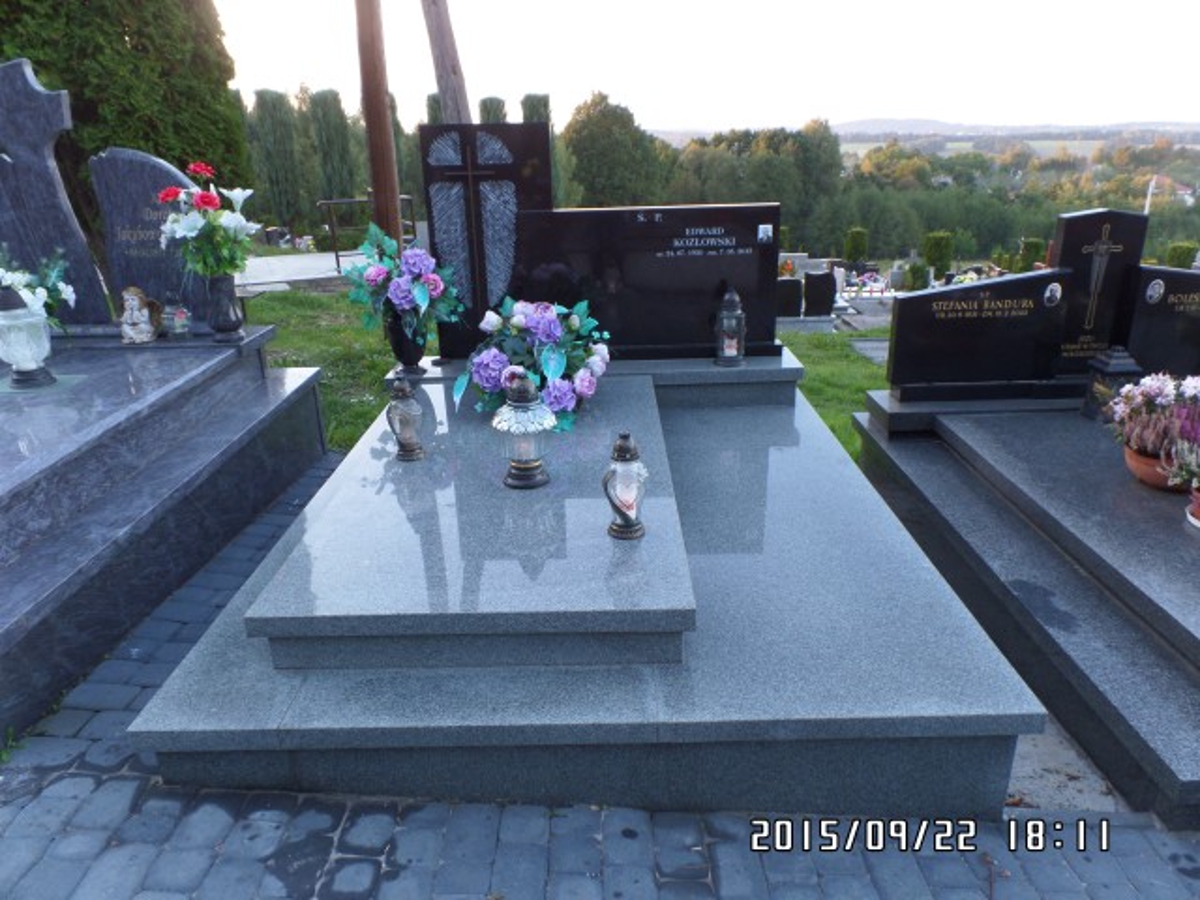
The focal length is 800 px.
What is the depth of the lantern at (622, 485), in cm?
218.9
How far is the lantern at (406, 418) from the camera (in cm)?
277.4
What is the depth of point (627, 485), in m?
2.129
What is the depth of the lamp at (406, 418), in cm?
277.4
